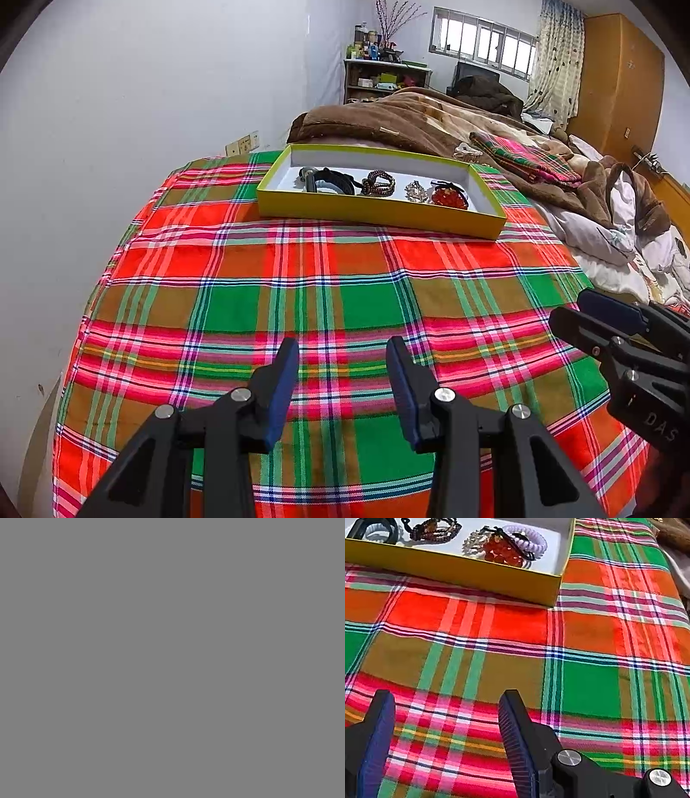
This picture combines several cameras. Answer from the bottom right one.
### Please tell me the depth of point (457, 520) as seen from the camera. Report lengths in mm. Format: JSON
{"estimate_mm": 350}

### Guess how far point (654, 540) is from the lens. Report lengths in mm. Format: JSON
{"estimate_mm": 365}

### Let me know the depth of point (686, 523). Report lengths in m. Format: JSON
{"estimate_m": 0.545}

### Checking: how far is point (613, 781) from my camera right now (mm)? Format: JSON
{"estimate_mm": 83}

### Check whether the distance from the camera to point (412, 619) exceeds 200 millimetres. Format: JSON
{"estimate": true}

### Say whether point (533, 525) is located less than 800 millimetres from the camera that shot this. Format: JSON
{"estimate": true}

